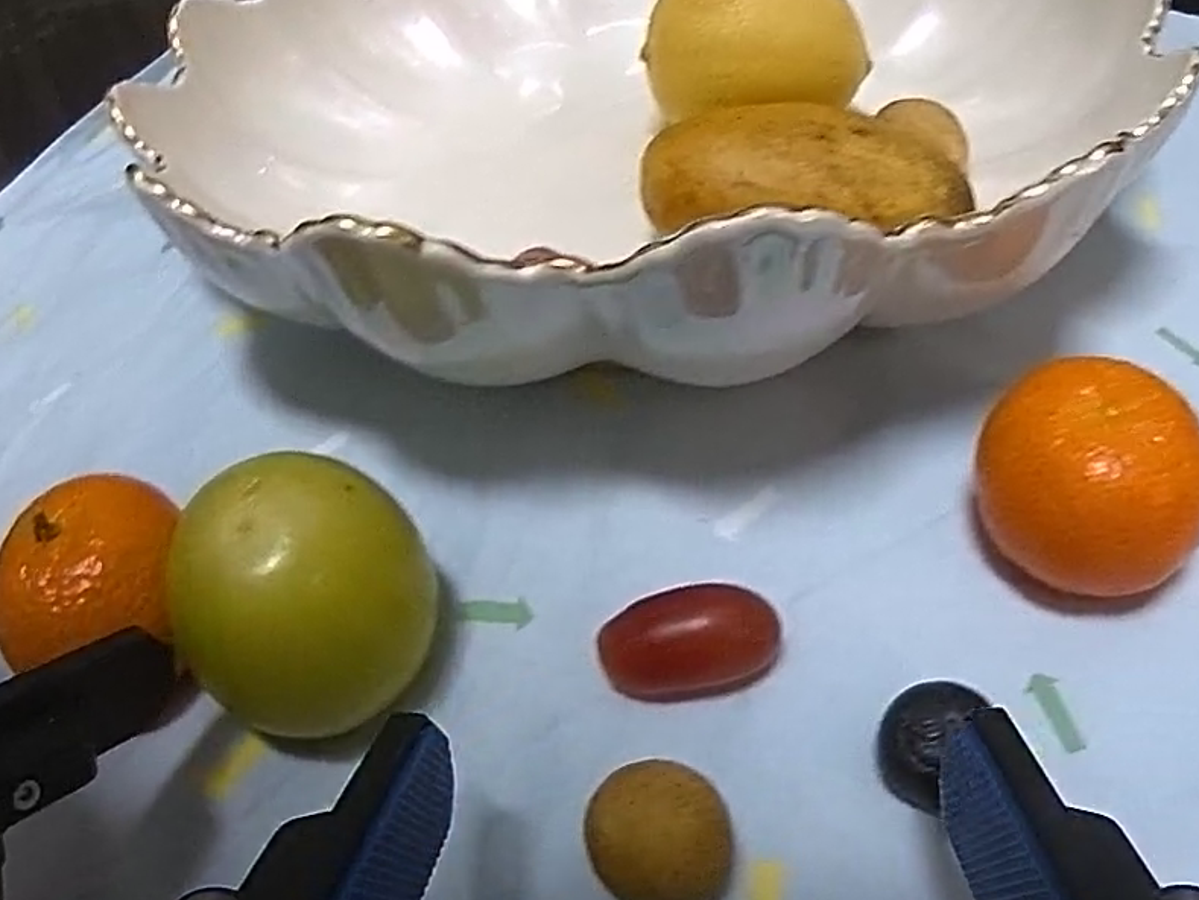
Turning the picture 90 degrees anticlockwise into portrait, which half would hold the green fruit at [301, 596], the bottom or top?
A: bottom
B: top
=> A
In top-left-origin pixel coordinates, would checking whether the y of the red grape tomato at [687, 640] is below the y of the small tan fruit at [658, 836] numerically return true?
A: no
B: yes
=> B
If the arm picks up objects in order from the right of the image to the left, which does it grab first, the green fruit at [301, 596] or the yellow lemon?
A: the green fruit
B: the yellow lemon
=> B
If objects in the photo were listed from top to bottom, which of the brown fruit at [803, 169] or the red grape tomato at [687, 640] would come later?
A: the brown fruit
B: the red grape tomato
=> B
